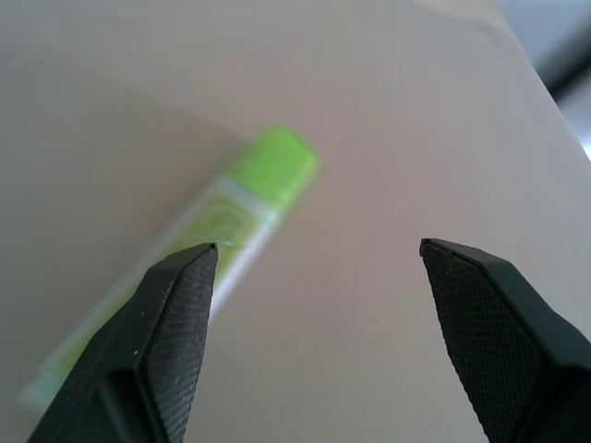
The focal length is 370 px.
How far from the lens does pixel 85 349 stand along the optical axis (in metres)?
0.061

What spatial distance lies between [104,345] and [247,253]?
9.0 cm

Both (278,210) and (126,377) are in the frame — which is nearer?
(126,377)

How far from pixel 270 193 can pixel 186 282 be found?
0.293 ft

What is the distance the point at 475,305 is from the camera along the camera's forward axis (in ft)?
0.244

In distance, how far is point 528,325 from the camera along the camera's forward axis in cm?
6.0

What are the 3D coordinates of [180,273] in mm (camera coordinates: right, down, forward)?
(-23, 11, 75)

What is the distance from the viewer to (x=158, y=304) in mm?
67

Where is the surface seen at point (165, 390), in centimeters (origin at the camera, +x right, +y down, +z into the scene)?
(-2.2, 3.0, 6.4)

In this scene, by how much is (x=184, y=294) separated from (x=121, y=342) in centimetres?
1.7

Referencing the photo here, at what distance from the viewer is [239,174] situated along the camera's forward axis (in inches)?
6.38

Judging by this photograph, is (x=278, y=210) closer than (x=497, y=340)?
No

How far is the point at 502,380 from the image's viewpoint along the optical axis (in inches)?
2.58

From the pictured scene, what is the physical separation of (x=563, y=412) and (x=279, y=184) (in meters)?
0.128

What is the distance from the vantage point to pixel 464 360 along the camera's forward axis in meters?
0.078

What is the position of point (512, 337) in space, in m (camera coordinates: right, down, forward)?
(0.039, 0.021, 0.063)

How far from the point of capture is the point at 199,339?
0.277 ft

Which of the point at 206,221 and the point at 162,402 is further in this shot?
the point at 206,221

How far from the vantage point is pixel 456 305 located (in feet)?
0.273
